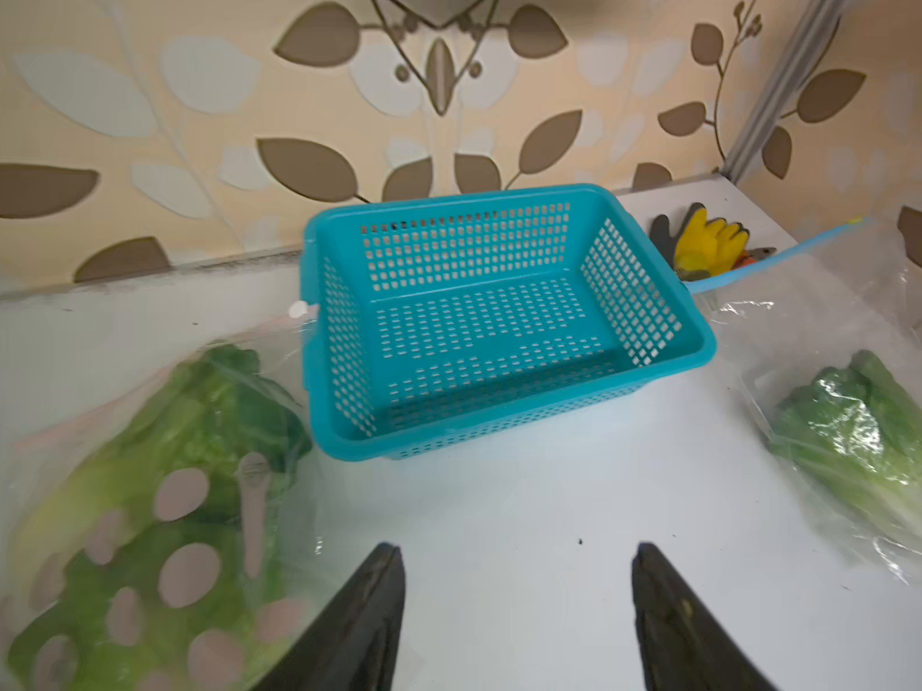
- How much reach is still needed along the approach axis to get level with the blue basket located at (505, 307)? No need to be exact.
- The blue basket: 15 in.
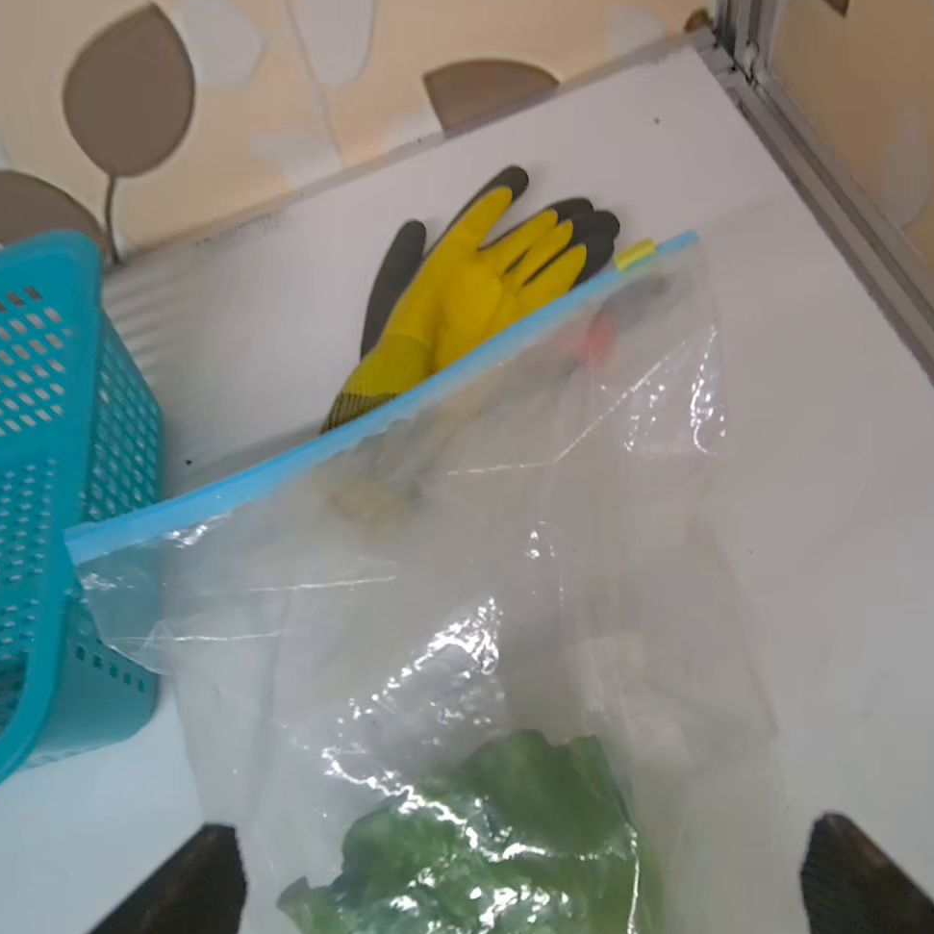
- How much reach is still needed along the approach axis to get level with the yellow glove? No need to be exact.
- The yellow glove: 13 in.
